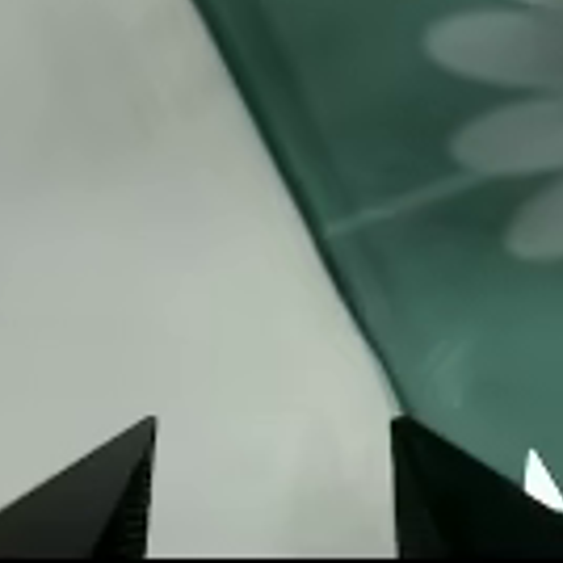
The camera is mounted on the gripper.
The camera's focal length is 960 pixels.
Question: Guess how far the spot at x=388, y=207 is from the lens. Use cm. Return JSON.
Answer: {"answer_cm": 20.3}

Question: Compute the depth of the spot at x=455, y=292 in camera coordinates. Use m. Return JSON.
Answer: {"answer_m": 0.204}

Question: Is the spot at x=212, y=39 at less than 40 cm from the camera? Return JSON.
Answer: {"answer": true}

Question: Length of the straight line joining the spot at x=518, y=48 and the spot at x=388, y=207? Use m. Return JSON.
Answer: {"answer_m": 0.045}

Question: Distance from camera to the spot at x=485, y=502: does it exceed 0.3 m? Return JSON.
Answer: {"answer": false}

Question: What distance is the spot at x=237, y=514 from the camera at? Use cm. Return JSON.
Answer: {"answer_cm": 28.0}

